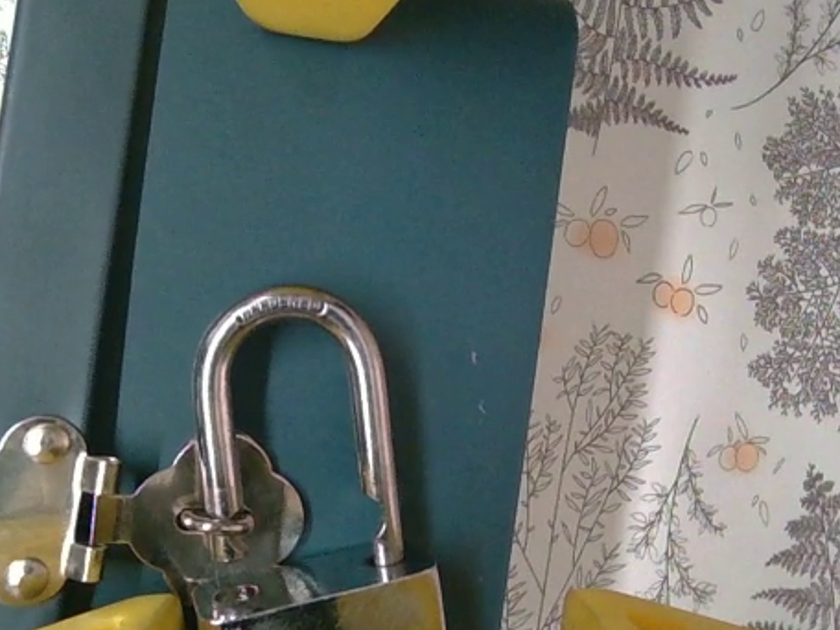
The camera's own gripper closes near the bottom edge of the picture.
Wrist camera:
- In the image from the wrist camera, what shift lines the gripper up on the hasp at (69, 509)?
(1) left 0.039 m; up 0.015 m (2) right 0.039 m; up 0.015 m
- 1
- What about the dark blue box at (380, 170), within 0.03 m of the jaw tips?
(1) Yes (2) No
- 2
